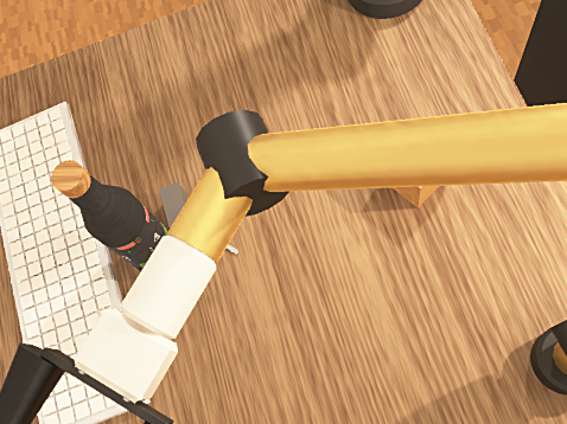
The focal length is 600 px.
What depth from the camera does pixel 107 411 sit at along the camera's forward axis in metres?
0.665

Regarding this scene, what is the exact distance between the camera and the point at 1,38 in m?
2.138

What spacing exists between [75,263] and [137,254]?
130 mm

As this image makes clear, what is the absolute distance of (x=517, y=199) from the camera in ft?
2.287

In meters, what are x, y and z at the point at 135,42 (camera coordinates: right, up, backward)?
(-0.213, 0.245, -0.869)

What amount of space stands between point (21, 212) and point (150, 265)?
0.462m

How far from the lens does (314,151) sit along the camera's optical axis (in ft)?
1.230

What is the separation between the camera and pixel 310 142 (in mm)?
379

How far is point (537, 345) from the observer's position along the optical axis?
607mm

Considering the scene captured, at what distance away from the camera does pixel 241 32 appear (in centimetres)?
84.5

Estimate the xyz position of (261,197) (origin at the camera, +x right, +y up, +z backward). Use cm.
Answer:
(-1.5, 1.0, -41.8)

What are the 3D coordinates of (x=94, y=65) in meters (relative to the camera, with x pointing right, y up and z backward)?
(-0.273, 0.211, -0.866)

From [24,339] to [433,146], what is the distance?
0.578 metres

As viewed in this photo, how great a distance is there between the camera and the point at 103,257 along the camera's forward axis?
73.6cm

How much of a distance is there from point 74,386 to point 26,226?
221 millimetres

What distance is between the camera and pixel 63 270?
735 millimetres

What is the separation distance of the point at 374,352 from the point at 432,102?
0.316m
